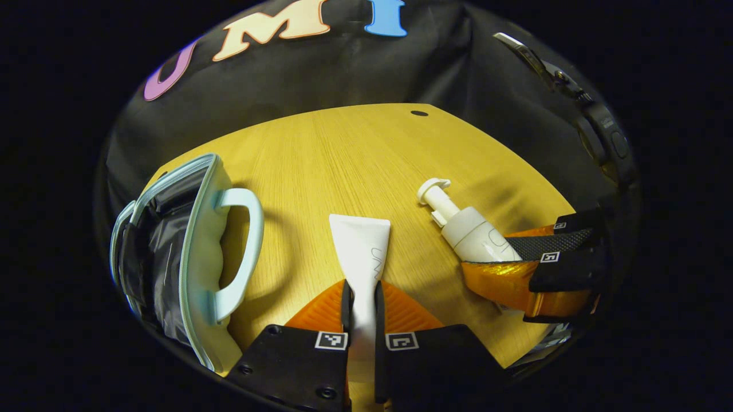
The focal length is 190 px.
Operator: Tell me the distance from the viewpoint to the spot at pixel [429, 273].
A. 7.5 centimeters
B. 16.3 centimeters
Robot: B
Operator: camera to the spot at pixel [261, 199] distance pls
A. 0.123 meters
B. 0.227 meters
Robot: B
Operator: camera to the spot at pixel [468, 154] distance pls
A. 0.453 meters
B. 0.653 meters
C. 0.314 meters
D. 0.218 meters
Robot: C
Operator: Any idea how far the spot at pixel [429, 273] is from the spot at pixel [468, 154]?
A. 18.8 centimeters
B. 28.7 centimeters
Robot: B
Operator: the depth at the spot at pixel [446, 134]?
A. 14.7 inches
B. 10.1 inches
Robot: A
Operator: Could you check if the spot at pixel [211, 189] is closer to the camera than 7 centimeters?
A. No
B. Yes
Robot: A
